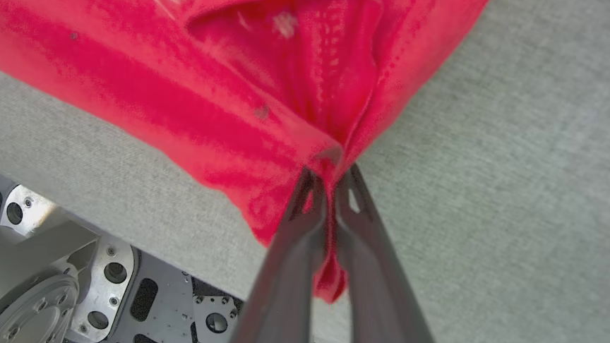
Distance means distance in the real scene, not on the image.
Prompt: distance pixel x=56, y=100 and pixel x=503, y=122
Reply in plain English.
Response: The vector from pixel x=56, y=100 to pixel x=503, y=122 has a length of 172 mm.

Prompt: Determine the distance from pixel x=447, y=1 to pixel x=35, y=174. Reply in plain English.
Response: The distance separating pixel x=447, y=1 and pixel x=35, y=174 is roughly 179 mm.

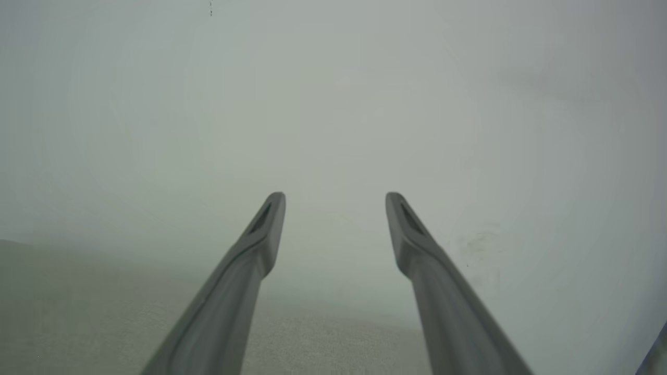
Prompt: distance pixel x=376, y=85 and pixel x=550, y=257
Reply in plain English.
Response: The vector from pixel x=376, y=85 to pixel x=550, y=257 has a length of 534 mm.

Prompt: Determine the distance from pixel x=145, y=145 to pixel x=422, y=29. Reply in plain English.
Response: The distance separating pixel x=145, y=145 and pixel x=422, y=29 is roughly 642 mm.

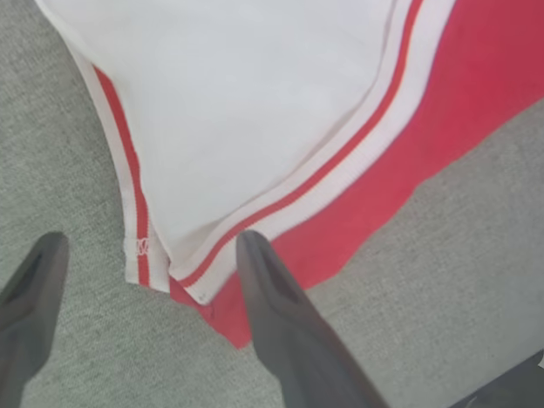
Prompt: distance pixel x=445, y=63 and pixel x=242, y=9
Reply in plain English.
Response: The vector from pixel x=445, y=63 to pixel x=242, y=9 has a length of 73 mm.

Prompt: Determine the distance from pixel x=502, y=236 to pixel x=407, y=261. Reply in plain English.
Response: The distance separating pixel x=502, y=236 and pixel x=407, y=261 is roughly 44 mm.

